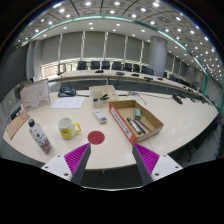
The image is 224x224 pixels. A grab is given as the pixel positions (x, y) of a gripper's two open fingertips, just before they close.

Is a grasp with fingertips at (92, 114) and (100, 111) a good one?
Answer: No

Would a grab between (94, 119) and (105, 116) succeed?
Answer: Yes

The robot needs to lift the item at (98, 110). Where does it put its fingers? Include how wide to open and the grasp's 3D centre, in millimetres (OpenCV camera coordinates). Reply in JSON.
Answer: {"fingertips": [[95, 119], [108, 120]], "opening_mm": 84, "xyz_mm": [-68, 54, 550]}

